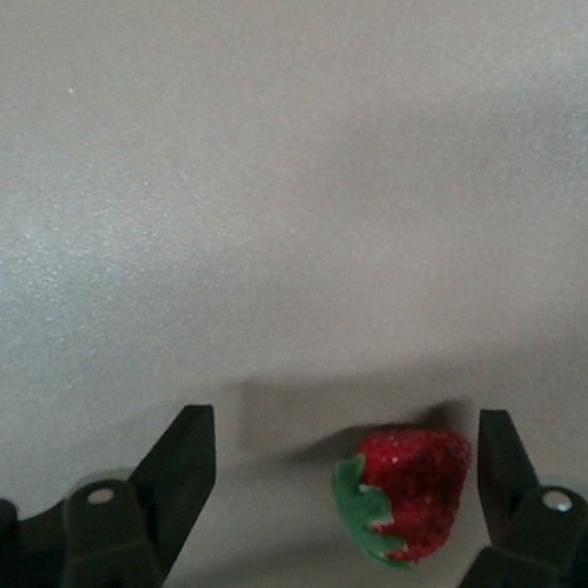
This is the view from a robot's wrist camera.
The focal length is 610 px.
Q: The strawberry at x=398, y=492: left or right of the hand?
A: Right.
